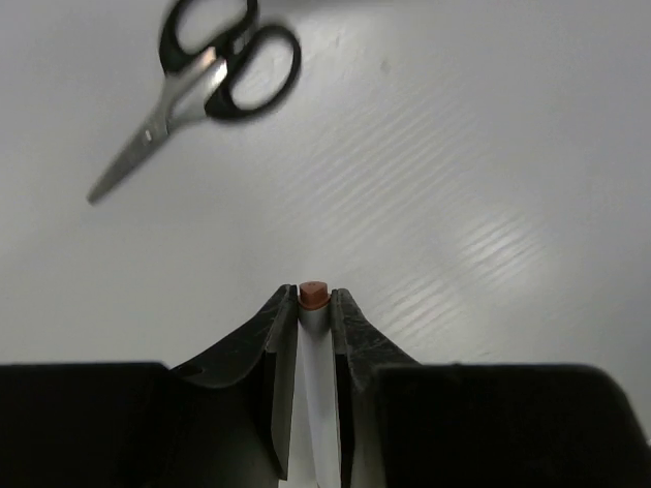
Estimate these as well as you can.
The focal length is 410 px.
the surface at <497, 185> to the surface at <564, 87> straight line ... 5.5 cm
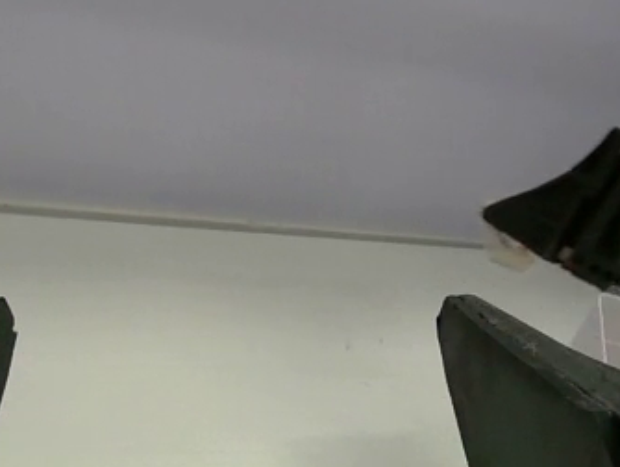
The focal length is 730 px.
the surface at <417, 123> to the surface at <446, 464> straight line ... 43.1 cm
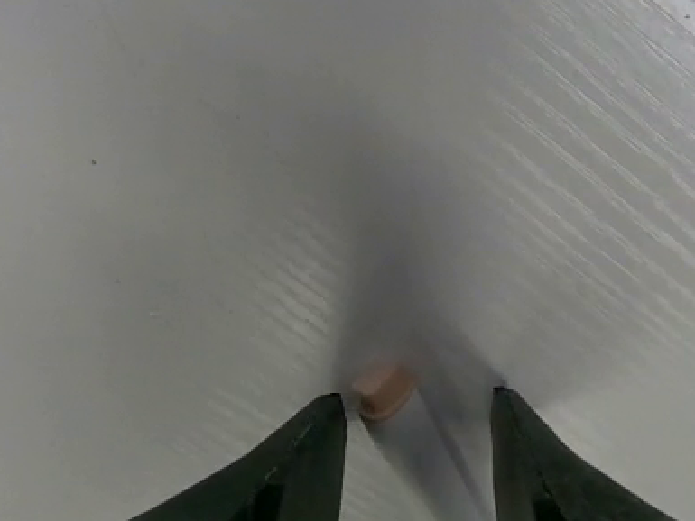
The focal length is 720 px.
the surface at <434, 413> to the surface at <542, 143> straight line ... 6.0 cm
